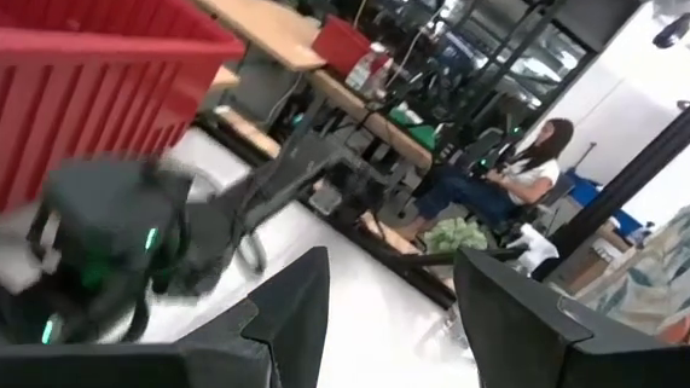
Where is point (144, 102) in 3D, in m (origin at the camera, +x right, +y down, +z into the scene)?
(-0.238, -0.109, 0.469)

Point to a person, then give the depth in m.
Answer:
[515, 169], 2.607 m

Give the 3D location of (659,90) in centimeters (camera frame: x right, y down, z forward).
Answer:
(319.5, -105.7, 386.4)

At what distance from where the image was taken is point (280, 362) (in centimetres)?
6.4

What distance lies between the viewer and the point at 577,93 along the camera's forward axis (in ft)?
13.178

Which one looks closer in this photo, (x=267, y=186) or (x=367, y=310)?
(x=267, y=186)

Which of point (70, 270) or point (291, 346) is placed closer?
point (291, 346)

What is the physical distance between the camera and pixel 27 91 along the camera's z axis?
0.307 m

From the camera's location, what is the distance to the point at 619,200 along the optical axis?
2.314ft

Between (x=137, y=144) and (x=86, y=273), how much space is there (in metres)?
0.346

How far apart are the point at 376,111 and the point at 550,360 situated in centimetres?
216.2

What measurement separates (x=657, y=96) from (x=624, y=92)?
32.0 centimetres

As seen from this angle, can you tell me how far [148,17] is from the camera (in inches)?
25.03

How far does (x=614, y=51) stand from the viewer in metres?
3.905

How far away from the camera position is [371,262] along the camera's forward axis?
2.661ft

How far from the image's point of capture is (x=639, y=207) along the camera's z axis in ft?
12.604

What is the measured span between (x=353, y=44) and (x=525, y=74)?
8.086 ft

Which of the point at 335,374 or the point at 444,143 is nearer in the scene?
the point at 335,374
